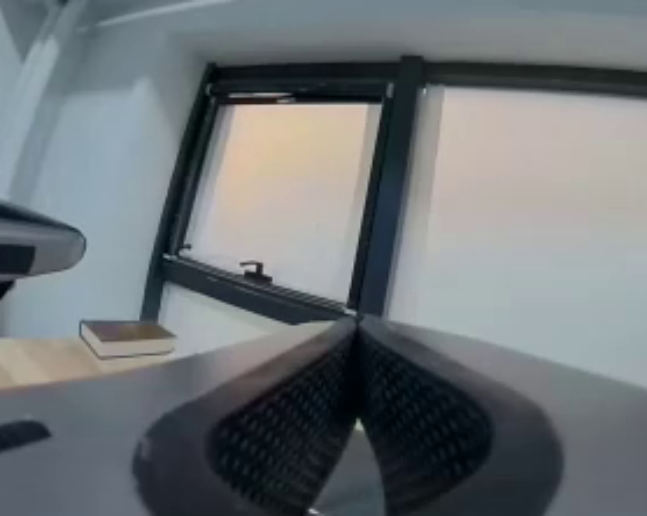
The spot at column 382, row 89 appears at a camera distance of 41.1 inches.
The spot at column 201, row 175 lies at roughly 55.3 inches from the camera.
The camera's distance to the spot at column 147, row 182 is greater than its distance to the spot at column 508, row 163 by 13.6 inches.
